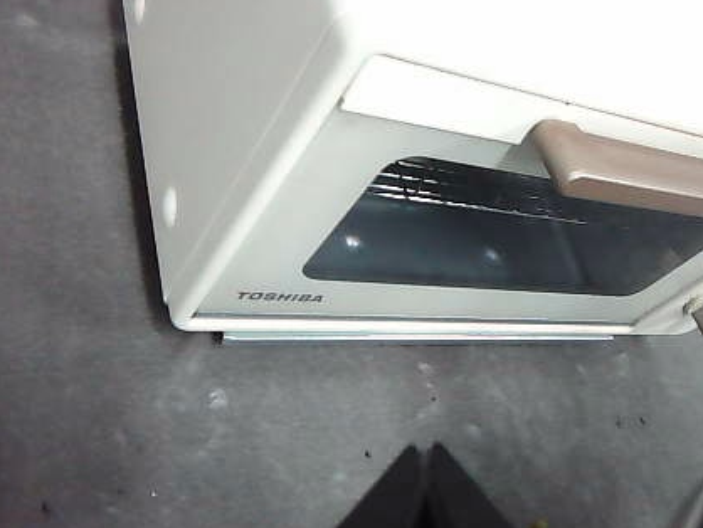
shift to point the fingers at the oven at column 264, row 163: left by 0.055 metres / up by 0.019 metres
the oven camera range: 0.256 metres
